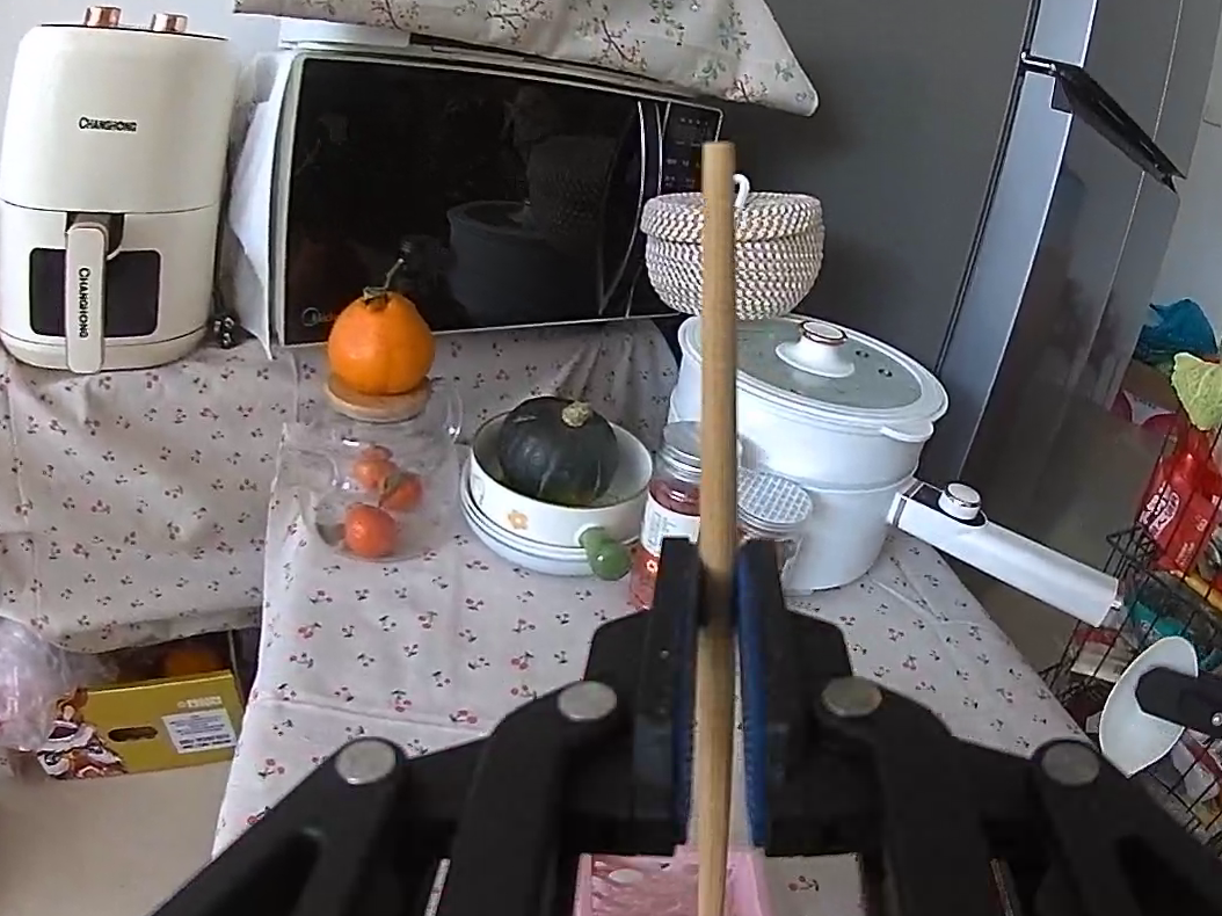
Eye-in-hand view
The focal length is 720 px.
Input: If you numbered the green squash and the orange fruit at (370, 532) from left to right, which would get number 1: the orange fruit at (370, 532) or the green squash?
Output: the orange fruit
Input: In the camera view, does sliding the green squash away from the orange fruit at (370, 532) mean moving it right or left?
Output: right
